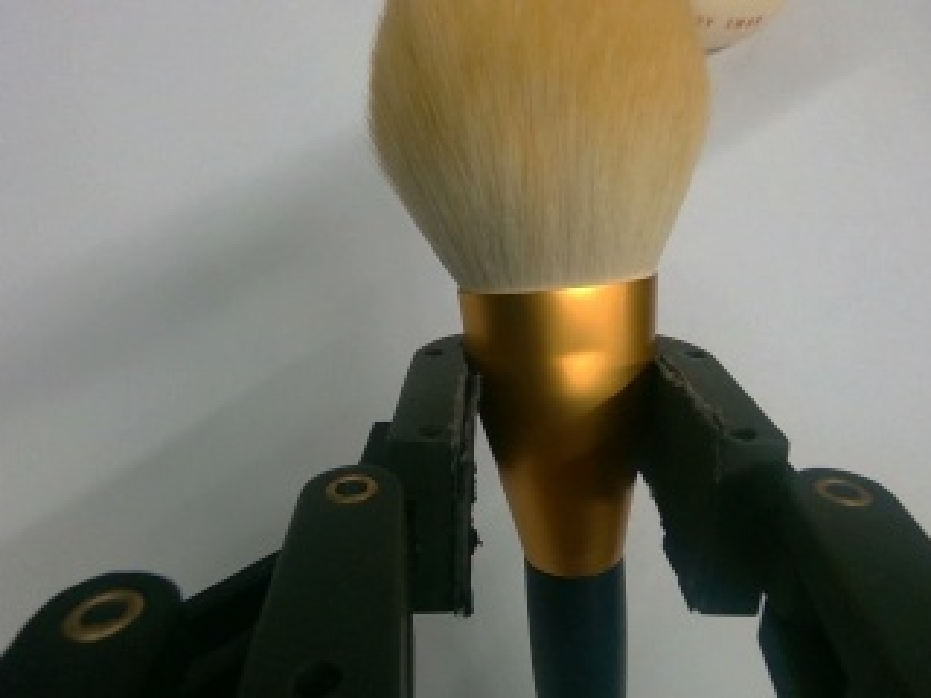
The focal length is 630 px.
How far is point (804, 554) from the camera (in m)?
0.063
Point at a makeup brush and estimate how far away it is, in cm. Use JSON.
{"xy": [539, 94], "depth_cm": 6.9}
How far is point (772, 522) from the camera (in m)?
0.071
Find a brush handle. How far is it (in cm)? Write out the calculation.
Pixel: (577, 603)
Opposite edges: (530, 629), (624, 629)
Span in pixels = 624 - 530 = 94 px
True span: about 1.4 cm
Distance from the camera = focal length * true span / span in pixels = 630 * 1.4 / 94 = 9.4 cm
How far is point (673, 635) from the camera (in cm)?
17.0
